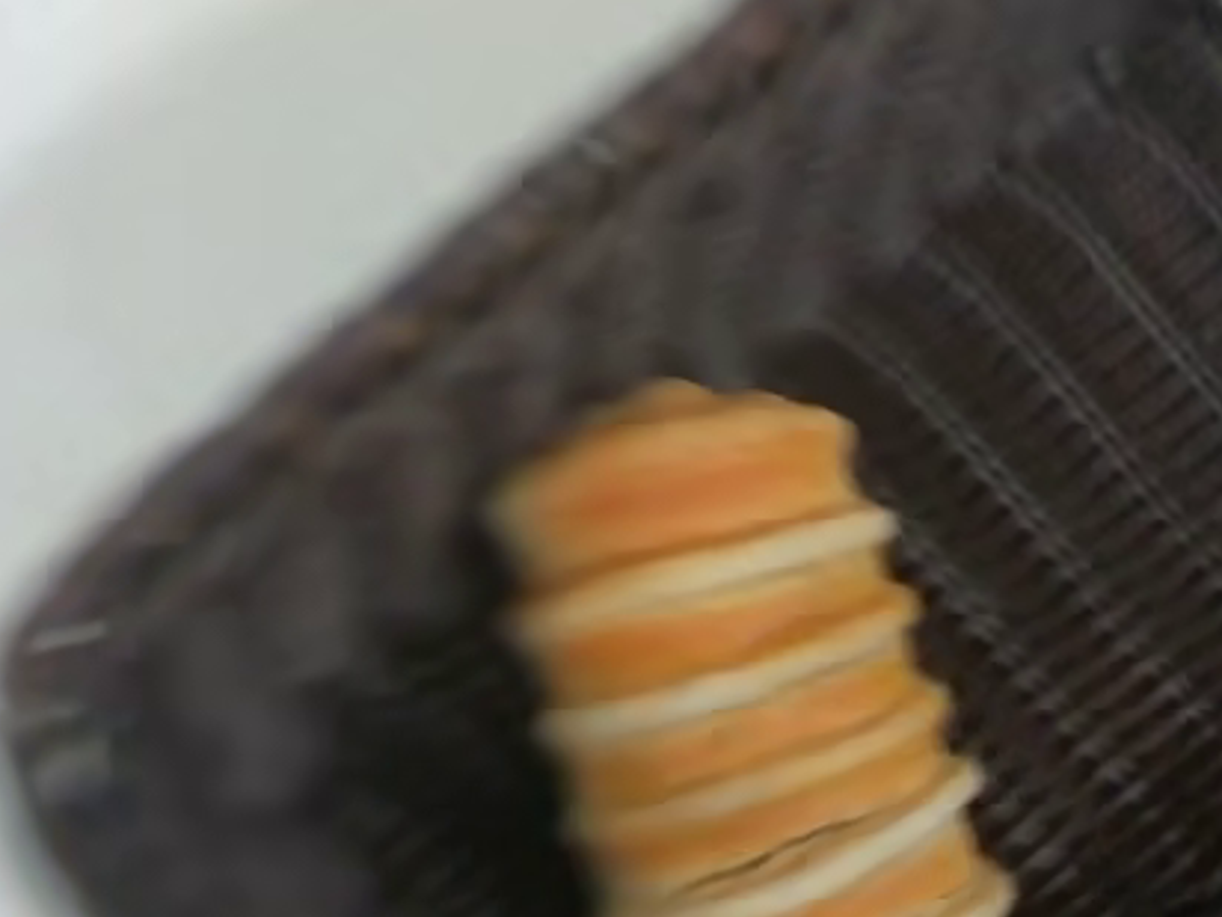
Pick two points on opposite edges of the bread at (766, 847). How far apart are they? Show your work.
Actual size ≈ 6.5 cm
Edge pixels: (601, 903), (978, 778)
Size in the image = √((978 − 601)² + (903 − 778)²) = 397 px
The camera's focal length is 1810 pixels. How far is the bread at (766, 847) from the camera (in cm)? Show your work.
Distance = focal length × actual size / size in the image = 1810 × 6.5 / 397 = 29.6 cm
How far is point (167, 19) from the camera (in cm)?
32.8
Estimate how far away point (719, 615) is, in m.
0.268
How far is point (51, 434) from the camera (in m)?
0.318
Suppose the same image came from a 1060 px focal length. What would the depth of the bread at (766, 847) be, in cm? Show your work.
Distance = focal length × actual size / size in the image = 1060 × 6.5 / 397 = 17.4 cm
